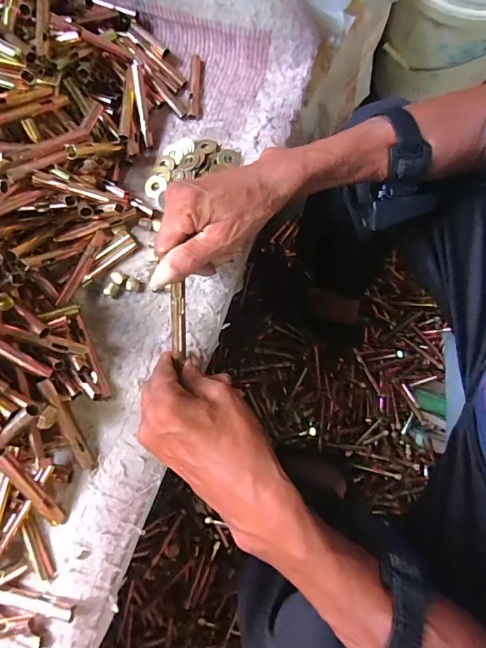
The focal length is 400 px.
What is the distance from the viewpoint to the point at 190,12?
415 millimetres

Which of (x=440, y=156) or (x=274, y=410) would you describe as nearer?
(x=440, y=156)

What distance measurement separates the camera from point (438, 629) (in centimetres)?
27.6

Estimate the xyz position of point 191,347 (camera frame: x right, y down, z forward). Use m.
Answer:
(-0.048, 0.020, 0.381)

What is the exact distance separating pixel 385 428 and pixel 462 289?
17.47 inches

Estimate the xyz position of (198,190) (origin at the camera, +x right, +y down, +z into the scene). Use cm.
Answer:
(-3.4, -10.4, 29.9)

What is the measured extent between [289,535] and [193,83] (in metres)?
0.462

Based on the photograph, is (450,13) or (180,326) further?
(450,13)

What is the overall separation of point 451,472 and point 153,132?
51.2cm

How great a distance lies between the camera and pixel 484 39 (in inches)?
29.02

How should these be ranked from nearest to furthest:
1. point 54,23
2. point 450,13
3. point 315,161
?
point 315,161 < point 54,23 < point 450,13

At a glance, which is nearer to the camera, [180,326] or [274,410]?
[180,326]

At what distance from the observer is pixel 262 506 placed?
26.8 centimetres

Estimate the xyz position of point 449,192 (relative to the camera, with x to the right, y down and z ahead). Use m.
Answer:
(0.219, -0.140, 0.406)

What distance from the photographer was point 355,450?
0.814 metres

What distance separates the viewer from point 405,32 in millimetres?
787

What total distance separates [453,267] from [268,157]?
26.6 centimetres

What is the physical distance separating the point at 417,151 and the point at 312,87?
0.245m

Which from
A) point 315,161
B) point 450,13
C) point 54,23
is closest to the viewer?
point 315,161

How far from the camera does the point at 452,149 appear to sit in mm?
341

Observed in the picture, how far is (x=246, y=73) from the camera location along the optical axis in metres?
0.449

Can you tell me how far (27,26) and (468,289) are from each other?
55.7 centimetres

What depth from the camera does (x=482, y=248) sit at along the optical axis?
1.472 feet
